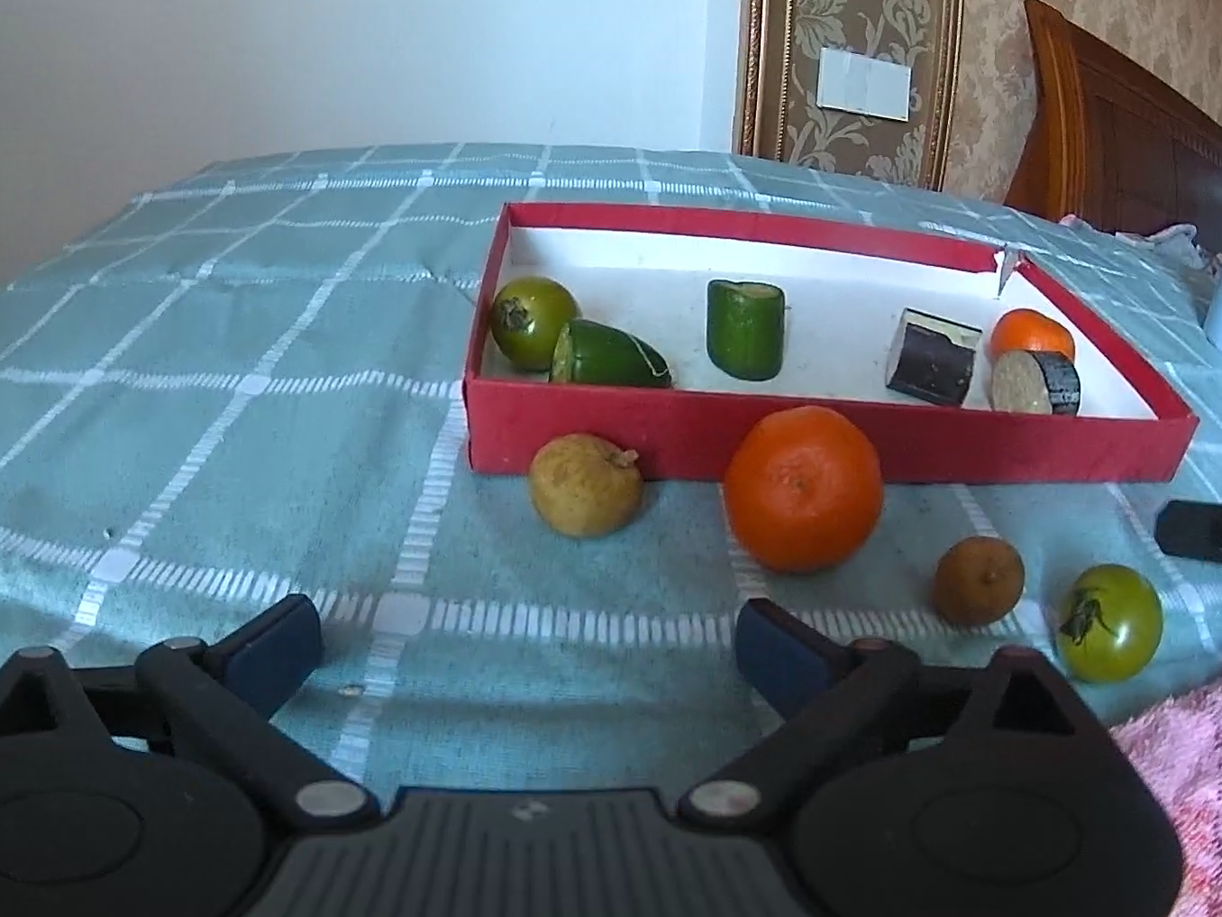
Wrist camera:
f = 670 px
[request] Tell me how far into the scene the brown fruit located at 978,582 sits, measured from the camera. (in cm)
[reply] 14.2 centimetres
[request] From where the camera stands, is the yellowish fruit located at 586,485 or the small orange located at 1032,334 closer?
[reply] the yellowish fruit
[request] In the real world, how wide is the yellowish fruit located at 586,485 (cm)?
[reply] 3.0 centimetres
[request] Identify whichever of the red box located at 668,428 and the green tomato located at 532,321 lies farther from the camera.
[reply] the green tomato
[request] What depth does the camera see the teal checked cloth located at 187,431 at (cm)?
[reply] 22.5 centimetres
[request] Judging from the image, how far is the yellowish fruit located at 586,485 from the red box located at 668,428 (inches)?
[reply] 1.3 inches
